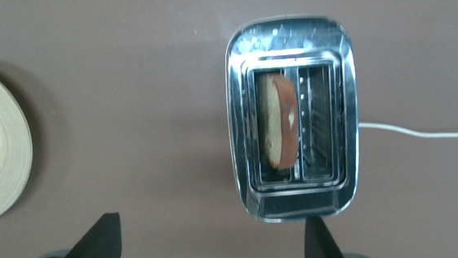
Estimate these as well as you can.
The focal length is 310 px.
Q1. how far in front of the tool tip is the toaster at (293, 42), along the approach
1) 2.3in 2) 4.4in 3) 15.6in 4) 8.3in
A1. 4

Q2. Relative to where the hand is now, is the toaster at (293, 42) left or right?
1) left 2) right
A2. 2

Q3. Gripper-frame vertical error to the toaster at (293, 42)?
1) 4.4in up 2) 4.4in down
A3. 1

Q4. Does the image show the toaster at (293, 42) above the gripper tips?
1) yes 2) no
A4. 1

